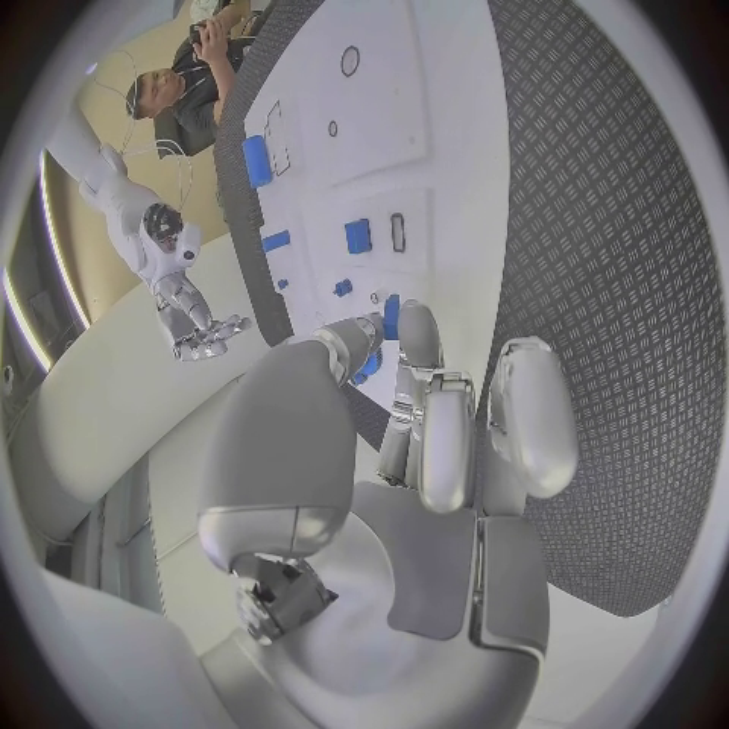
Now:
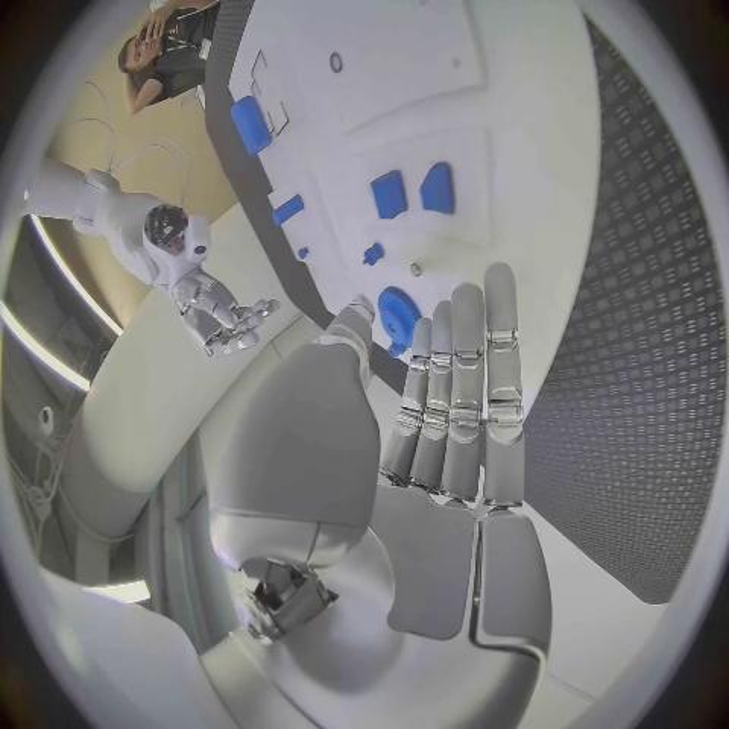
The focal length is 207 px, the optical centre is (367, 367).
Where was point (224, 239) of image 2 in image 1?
[209, 260]
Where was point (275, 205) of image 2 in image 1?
[264, 236]
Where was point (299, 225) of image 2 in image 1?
[283, 257]
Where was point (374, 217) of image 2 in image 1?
[345, 255]
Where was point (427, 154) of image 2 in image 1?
[388, 206]
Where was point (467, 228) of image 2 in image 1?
[412, 264]
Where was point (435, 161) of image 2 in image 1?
[393, 212]
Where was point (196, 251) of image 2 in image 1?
[185, 255]
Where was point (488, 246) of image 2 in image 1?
[428, 278]
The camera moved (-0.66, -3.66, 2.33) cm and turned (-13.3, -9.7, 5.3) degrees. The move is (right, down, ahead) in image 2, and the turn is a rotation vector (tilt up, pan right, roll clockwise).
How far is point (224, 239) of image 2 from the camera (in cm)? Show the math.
In image 1: (209, 260)
Lens distortion: too large to triangulate
Estimated depth ≈ 111.4 cm
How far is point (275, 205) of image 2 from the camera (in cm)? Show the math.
In image 1: (264, 236)
Lens distortion: too large to triangulate
Estimated depth ≈ 27.3 cm
